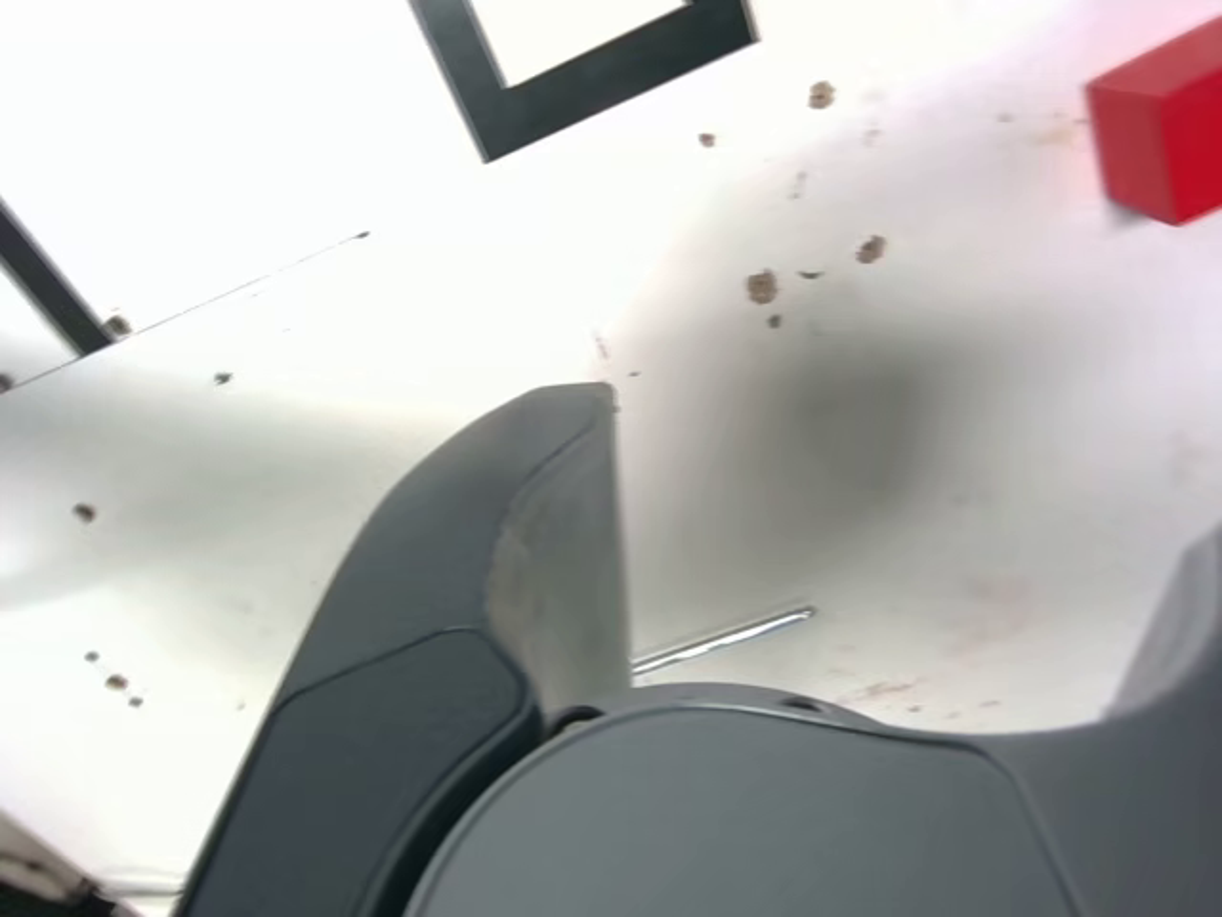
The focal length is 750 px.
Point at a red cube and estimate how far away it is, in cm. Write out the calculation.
Position in the image: (1163, 125)
Endpoints: (1153, 48), (1153, 218)
Size in the image = 218 - 48 = 170 px
Physical size ≈ 5.0 cm
Depth = focal length · physical size / size in the image = 750 · 5.0 / 170 = 22.1 cm
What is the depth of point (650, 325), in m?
0.28
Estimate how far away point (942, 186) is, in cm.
25.2
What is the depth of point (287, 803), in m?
0.07
